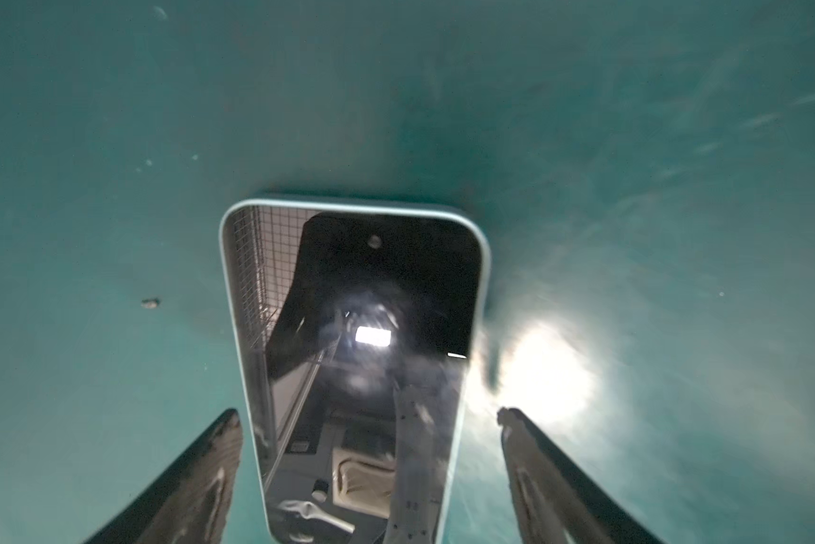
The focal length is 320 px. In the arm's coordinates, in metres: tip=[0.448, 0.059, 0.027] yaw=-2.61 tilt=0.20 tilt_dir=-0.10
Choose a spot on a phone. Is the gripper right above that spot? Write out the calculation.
Phone: at (353, 320)
Spot straight below the gripper: (374, 391)
Offset right in the image ≈ -0.007 m
Offset up in the image ≈ 0.025 m
Image right, in the arm's axes = (cos(yaw), sin(yaw)) = (cos(-2.61), sin(-2.61)) = (-0.862, -0.507)
Image up, in the arm's axes = (-sin(yaw), cos(yaw)) = (0.507, -0.862)
Move = offset right * image right + offset up * image up = -0.007 * (-0.862, -0.507) + 0.025 * (0.507, -0.862) = (0.019, -0.018) m
Goal = tip + move = (0.448, 0.059) + (0.019, -0.018) = (0.467, 0.041) m
Distance to move = sqrt(0.019^2 + (-0.018)^2) = 0.026 m
Lined up (within 0.02 m)? 0.026 >= 0.02, so no
